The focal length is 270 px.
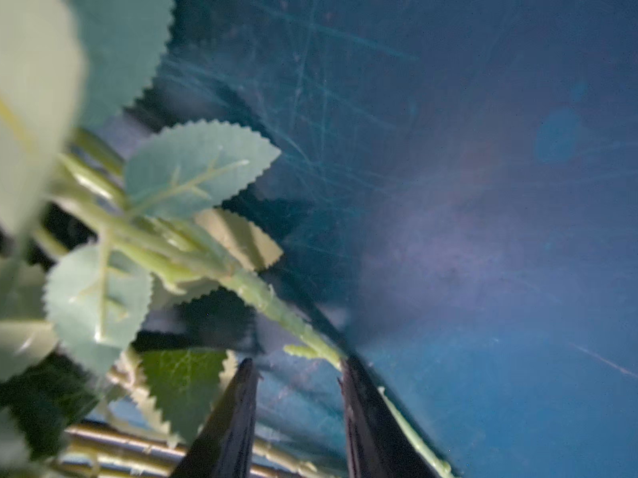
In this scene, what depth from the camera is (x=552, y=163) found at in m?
0.076

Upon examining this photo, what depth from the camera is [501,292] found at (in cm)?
9.7

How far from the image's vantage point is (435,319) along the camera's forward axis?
0.101 meters

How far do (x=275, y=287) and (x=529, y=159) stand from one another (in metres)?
0.078

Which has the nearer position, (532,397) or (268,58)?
(268,58)

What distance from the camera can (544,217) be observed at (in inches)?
3.32

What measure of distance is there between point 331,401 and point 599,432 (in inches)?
5.49

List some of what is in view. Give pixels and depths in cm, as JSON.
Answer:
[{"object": "leafy stem", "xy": [275, 310], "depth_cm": 7.9}]

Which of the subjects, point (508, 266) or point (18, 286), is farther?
point (508, 266)

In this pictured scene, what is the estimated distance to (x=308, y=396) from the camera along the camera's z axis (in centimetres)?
11.5

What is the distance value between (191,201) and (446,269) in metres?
0.078

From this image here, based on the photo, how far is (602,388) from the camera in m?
0.132

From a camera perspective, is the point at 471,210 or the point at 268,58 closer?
the point at 268,58

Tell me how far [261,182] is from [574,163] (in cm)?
8.3

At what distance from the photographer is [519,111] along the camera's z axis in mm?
68

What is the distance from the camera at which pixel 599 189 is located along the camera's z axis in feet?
0.269

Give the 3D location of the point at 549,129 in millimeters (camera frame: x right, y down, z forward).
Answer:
(57, -26, 71)

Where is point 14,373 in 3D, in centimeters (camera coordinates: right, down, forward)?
(-6.4, 2.7, 5.2)
